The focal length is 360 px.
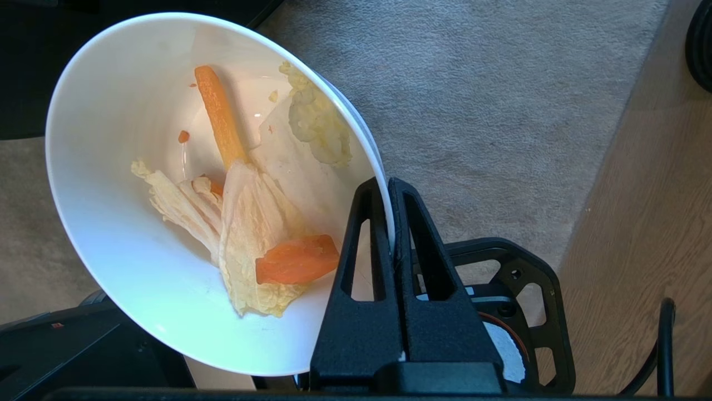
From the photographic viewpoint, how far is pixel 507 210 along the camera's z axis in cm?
77.3

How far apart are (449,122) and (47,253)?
104.4cm

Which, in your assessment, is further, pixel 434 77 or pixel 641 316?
pixel 641 316

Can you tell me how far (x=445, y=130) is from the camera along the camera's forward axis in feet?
2.368

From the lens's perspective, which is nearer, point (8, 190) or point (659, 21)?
point (659, 21)

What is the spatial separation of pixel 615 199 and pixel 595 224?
0.215 ft

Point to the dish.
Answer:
(128, 234)

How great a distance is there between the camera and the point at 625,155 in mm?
702

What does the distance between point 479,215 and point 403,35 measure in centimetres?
40.2

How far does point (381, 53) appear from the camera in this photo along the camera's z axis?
2.231ft

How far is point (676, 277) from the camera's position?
810mm

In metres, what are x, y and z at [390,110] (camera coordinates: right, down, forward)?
(0.066, -0.184, 0.718)

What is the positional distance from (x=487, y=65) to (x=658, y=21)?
28.6cm

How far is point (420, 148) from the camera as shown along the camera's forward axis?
741mm

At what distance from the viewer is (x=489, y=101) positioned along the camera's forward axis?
27.23 inches

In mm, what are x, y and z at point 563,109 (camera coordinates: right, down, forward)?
(397, -177, 684)

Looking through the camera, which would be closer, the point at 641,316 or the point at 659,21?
the point at 659,21

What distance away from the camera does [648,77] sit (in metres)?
0.643

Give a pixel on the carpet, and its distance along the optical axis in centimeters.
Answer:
[489,99], 69.1 centimeters
